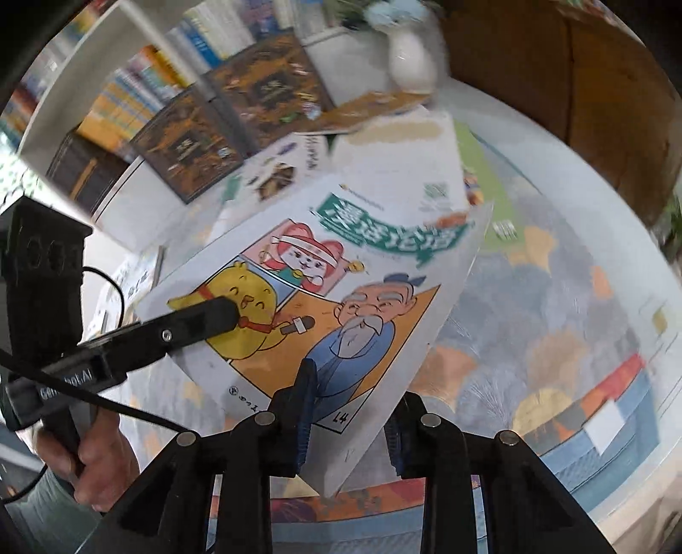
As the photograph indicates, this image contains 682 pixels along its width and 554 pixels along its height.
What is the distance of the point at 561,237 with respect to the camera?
0.617ft

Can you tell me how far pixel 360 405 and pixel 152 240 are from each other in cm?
70.7

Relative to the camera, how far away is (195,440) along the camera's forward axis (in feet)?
0.22

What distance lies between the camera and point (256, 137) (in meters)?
0.44

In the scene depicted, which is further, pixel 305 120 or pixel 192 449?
pixel 305 120

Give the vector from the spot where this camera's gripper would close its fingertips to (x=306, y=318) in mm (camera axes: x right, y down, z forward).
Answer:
(-23, -26, 24)

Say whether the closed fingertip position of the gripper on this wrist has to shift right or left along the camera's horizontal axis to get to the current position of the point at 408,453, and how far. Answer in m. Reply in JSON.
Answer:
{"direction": "right", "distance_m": 0.019}

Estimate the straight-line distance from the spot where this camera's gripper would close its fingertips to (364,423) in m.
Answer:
0.03

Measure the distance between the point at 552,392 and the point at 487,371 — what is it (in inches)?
2.34

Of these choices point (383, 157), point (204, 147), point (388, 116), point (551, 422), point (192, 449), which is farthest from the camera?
point (204, 147)

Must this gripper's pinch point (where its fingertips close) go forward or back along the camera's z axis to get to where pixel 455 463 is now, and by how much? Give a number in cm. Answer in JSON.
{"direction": "back", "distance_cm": 7.1}

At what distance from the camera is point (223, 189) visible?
47.3 cm

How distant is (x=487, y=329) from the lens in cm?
18.8

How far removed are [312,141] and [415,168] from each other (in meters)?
0.20

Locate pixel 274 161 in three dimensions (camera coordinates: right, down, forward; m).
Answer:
(-0.119, -0.239, 0.395)

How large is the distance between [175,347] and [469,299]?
0.21 meters

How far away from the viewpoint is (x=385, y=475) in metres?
0.17

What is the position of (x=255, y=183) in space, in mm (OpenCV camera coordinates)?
(-145, -194, 384)

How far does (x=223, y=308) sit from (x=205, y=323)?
0.01 meters

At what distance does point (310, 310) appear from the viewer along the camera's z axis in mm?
156

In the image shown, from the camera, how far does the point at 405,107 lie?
0.34 m

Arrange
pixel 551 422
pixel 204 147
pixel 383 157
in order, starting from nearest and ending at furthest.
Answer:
pixel 551 422 < pixel 383 157 < pixel 204 147

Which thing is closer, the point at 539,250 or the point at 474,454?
the point at 474,454

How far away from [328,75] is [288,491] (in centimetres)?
67.7

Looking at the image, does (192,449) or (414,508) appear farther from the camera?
(414,508)

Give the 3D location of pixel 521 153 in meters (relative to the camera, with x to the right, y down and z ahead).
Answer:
(0.234, -0.195, 0.246)

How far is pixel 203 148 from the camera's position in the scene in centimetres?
43.0
